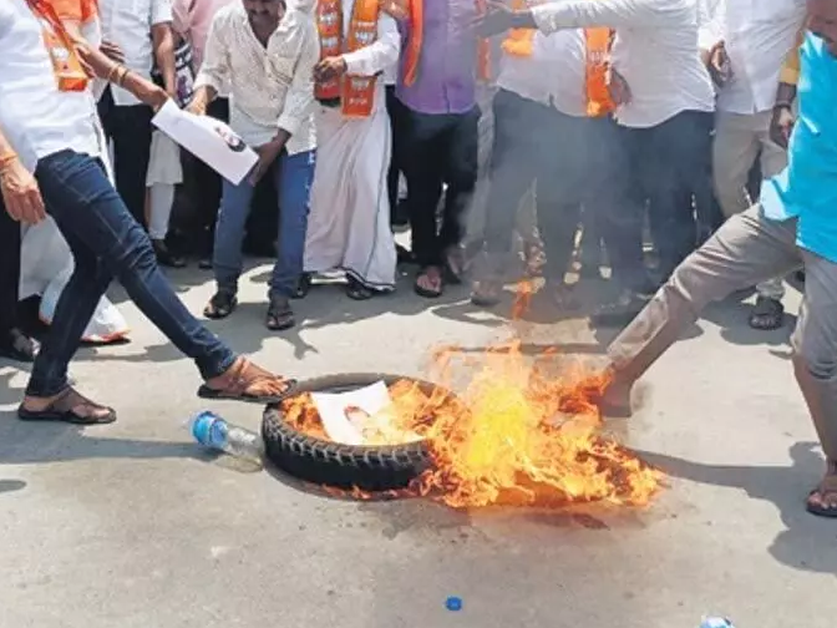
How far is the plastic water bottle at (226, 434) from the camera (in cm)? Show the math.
Endpoints: (190, 422), (263, 458)
True size: about 30.2 cm
Apparent size = sqrt((263 - 190)^2 + (458 - 422)^2) = 81 px
Focal length: about 1160 px
Distance from the camera = focal length * true size / apparent size = 1160 * 30.2 / 81 = 432.5 cm
